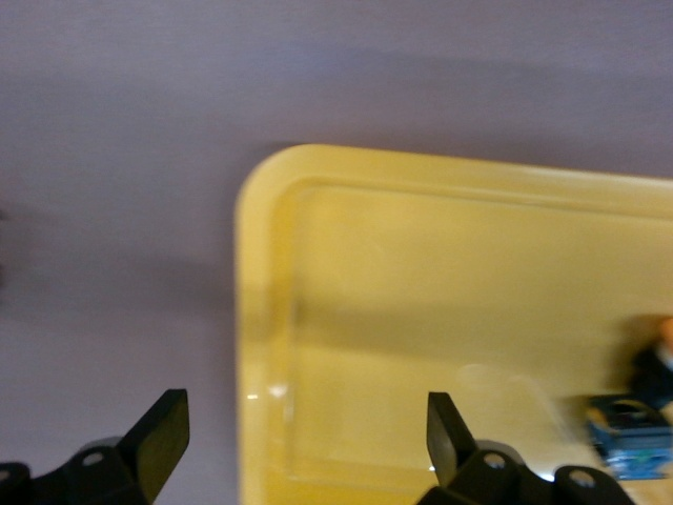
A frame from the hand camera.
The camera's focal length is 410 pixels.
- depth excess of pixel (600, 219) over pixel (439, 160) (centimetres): 3
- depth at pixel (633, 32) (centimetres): 18
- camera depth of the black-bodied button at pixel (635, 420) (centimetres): 23
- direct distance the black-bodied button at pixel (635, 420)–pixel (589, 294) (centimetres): 8
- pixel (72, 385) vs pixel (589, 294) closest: pixel (589, 294)
